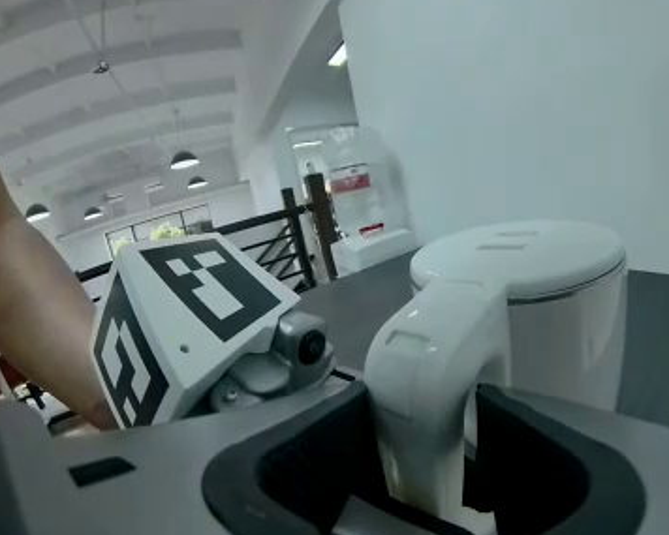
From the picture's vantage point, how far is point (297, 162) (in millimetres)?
4691

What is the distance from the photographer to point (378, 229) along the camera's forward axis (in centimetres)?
115.0

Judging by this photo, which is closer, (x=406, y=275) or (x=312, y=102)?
(x=406, y=275)

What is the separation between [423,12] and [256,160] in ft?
14.299

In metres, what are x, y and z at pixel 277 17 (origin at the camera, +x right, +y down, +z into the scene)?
(-0.626, -2.072, 1.964)

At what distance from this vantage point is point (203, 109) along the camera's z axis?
479.5 cm

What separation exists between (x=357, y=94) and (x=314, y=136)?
3.561 meters

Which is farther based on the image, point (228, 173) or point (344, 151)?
point (228, 173)

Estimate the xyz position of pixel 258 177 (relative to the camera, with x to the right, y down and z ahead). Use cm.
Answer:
(-134.3, -150.8, 482.8)

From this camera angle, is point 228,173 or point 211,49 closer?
point 211,49

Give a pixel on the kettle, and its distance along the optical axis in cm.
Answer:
(562, 333), 9.5 cm

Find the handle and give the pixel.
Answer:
(423, 404)

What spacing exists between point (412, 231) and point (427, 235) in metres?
0.092

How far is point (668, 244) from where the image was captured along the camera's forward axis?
340mm

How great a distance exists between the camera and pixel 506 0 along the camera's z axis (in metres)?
0.476

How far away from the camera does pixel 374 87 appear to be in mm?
1153

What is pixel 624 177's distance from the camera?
0.392 meters

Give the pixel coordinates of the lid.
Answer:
(521,256)

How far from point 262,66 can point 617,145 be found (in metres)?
3.282

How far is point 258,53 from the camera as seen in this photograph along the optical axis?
8.898ft
